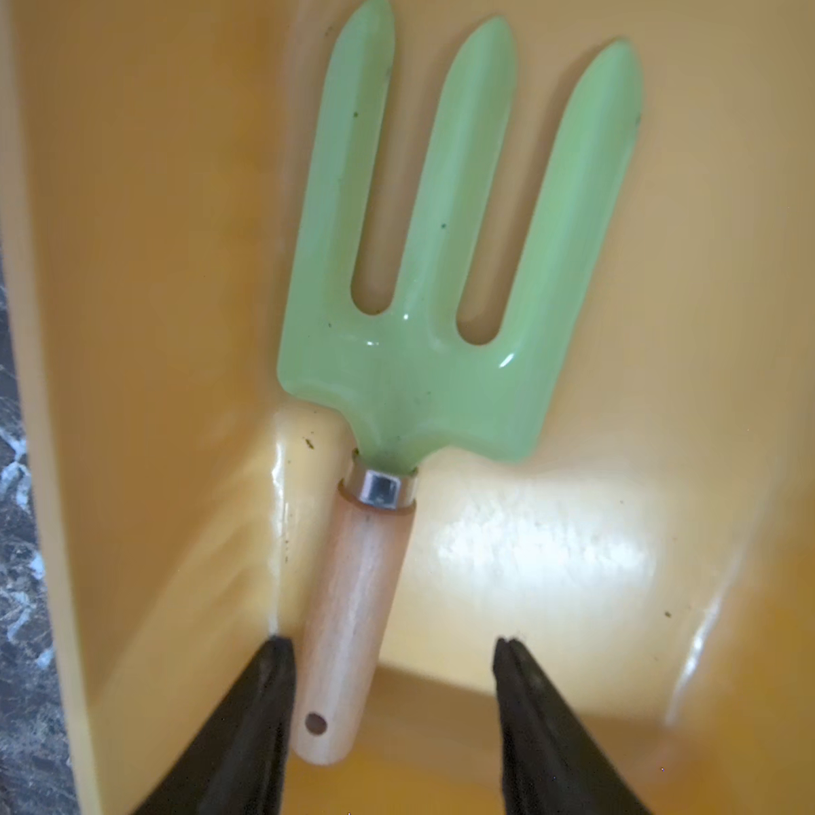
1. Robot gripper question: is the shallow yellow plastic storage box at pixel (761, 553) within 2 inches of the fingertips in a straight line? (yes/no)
no
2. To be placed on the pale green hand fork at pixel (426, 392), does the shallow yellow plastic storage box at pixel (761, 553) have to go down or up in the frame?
up
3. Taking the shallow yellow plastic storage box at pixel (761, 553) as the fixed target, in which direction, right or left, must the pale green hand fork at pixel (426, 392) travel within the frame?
right
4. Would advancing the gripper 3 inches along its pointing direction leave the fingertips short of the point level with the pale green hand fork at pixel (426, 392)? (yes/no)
no
